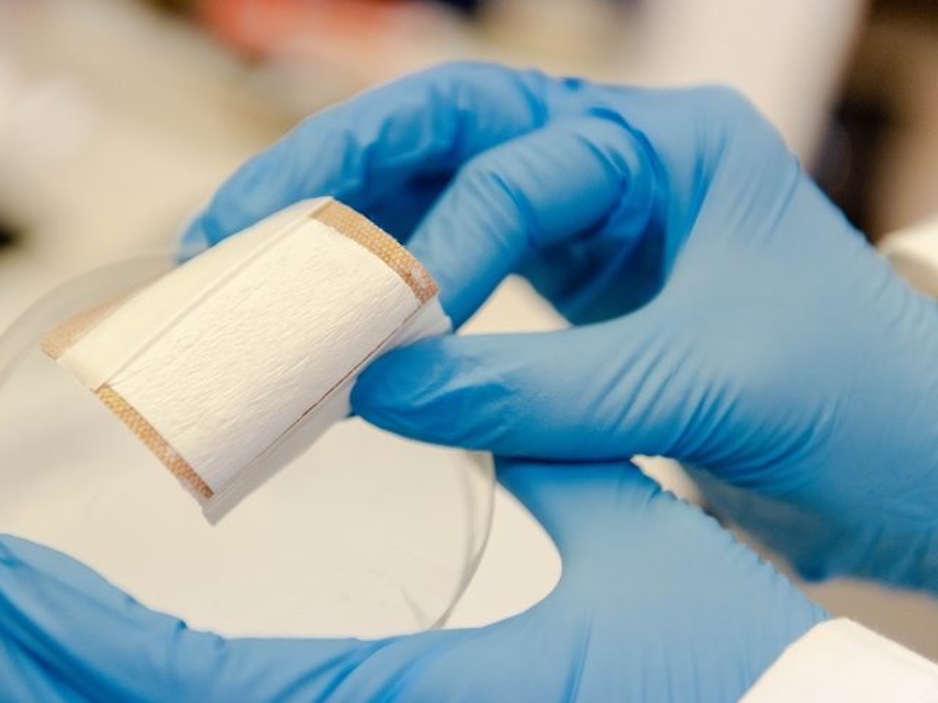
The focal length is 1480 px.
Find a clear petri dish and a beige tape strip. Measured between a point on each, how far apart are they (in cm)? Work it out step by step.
Clear petri dish: at (251, 560), depth: about 25.5 cm
Beige tape strip: at (142, 426), depth: about 20.9 cm
Gap across the image: about 2.9 cm
Depth gap = 25.5 - 20.9 = 4.6 cm
Straight-line distance = sqrt(gap across the image^2 + depth gap^2) = sqrt(2.9^2 + 4.6^2) = 5.4 cm
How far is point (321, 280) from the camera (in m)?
0.220
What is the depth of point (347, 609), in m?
0.250
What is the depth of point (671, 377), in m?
0.251
